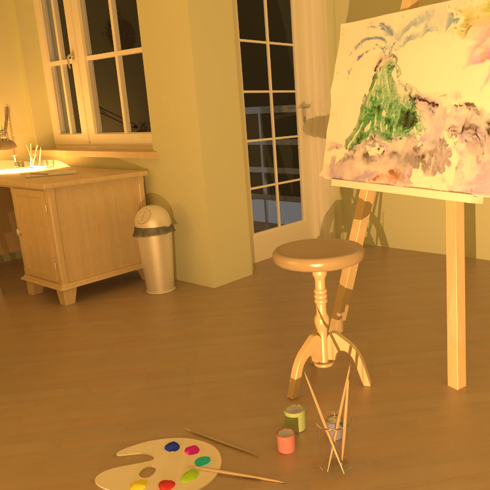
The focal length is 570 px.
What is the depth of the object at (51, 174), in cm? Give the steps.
Opposite edges: (25, 175), (76, 171)
Real size ≈ 33.4 cm
Apparent size = √((76 - 25)² + (175 - 171)²) = 51 px
Depth = focal length × real size / apparent size = 570 × 33.4 / 51 = 373.3 cm
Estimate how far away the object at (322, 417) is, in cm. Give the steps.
Opposite edges: (304, 372), (330, 464)
Real size ≈ 28.9 cm
Apparent size = √((330 - 304)² + (464 - 372)²) = 96 px
Depth = focal length × real size / apparent size = 570 × 28.9 / 96 = 171.6 cm
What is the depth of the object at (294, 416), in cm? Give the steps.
Opposite edges: (296, 403), (296, 432)
Real size ≈ 10.1 cm
Apparent size = 432 - 403 = 29 px
Depth = focal length × real size / apparent size = 570 × 10.1 / 29 = 198.5 cm
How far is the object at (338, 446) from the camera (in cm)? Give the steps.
Opposite edges: (334, 410), (333, 474)
Real size ≈ 19.3 cm
Apparent size = √((334 - 333)² + (474 - 410)²) = 64 px
Depth = focal length × real size / apparent size = 570 × 19.3 / 64 = 171.9 cm
